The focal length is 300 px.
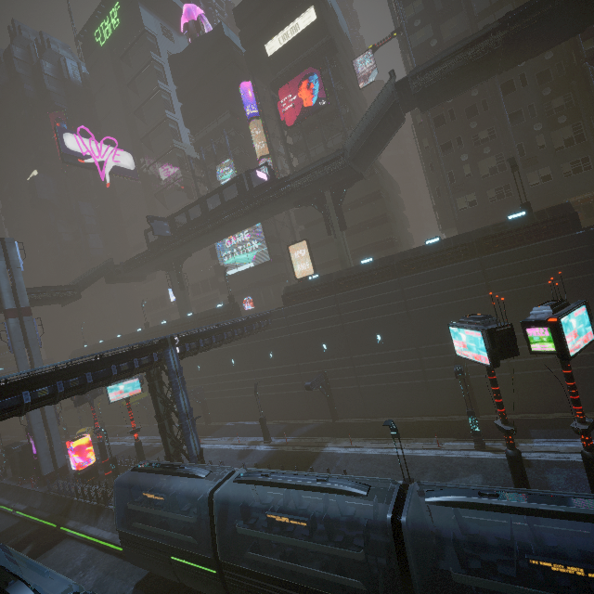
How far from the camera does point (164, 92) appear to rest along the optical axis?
59.3 metres

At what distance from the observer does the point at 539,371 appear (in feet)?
69.0

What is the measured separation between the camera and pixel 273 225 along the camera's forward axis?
45.6 metres

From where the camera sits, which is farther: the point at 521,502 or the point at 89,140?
the point at 89,140

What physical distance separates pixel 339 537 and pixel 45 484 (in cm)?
3641

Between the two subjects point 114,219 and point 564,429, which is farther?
point 114,219

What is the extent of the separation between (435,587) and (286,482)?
619cm

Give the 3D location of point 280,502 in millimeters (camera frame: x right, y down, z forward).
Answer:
(-727, 9204, 13297)

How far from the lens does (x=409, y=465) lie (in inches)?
760

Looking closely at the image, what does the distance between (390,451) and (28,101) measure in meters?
114

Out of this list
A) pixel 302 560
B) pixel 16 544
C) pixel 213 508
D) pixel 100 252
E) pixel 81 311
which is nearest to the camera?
pixel 302 560

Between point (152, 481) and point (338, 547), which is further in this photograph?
point (152, 481)

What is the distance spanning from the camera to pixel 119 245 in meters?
72.8

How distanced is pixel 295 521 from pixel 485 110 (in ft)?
126

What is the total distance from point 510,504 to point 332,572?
7.65m

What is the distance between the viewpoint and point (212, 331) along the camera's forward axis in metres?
24.1

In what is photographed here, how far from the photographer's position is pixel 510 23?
20.4 metres

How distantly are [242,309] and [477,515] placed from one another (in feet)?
128

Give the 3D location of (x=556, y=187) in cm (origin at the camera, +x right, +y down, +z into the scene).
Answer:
(2358, -991, 2700)

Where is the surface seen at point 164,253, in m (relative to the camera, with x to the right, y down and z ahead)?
(-18.10, -5.91, 40.66)

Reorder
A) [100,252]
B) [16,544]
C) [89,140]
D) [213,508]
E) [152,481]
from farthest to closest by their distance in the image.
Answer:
[100,252] > [89,140] > [16,544] > [152,481] > [213,508]

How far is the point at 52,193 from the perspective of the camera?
76.4m

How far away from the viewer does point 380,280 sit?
27031 mm
